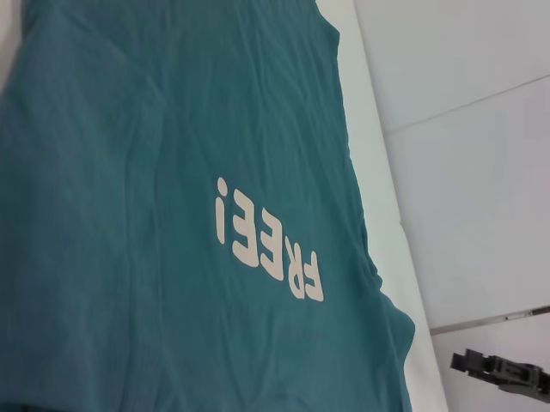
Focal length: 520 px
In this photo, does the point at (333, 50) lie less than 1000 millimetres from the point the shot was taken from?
yes
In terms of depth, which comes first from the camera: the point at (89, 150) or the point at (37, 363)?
The point at (37, 363), it seems.
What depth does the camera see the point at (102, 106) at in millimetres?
The camera is 255 millimetres from the point at (102, 106).
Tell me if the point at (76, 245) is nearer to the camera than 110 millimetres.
no
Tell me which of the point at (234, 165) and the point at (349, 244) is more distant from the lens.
It's the point at (349, 244).
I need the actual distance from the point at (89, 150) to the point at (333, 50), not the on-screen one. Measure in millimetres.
They're about 590 millimetres apart.
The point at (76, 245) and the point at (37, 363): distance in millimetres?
I'd say 51 millimetres.
